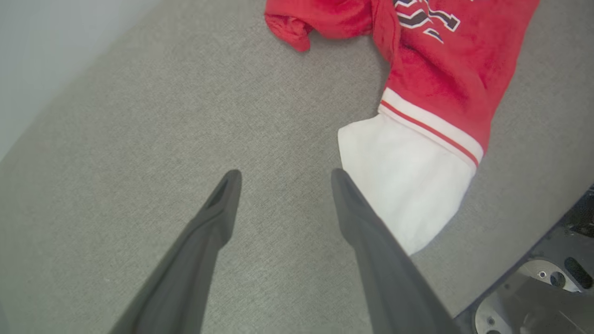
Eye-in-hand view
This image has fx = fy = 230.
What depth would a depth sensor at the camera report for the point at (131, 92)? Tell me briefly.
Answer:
Approximately 27.3 cm.
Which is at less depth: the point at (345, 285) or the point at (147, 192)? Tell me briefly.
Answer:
the point at (345, 285)
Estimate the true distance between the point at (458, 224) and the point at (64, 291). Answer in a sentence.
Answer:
That's roughly 42.5 cm.
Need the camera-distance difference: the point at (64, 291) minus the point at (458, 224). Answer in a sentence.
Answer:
The gap is 3.8 cm.
